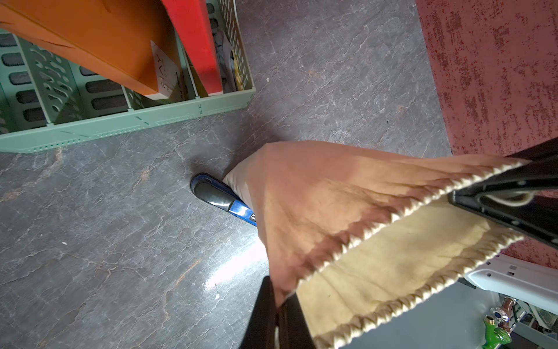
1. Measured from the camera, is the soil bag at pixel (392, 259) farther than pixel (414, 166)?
Yes
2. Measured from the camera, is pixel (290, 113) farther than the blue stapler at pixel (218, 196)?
Yes
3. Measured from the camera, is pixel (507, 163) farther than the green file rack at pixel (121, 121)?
No
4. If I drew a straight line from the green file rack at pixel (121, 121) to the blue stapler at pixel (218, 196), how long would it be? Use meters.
0.156 meters or so.
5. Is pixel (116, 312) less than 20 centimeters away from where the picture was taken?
No
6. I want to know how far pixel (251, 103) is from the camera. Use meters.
It's roughly 0.376 meters from the lens.
